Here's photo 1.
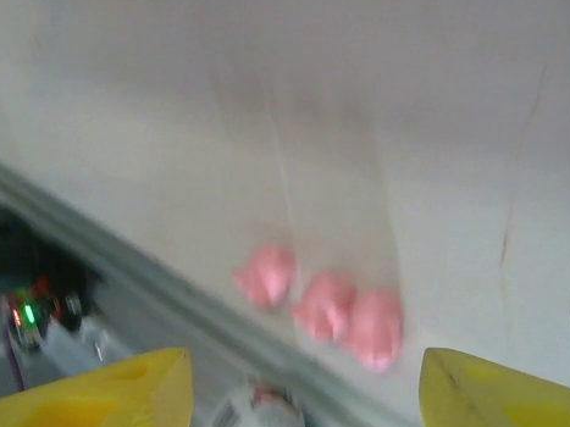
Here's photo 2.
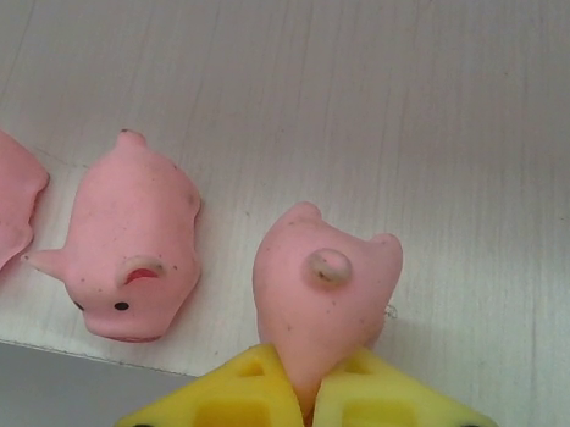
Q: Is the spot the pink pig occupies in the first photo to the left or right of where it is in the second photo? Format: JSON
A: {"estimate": "right"}
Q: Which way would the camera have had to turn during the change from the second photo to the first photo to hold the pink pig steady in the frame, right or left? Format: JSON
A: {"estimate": "right"}
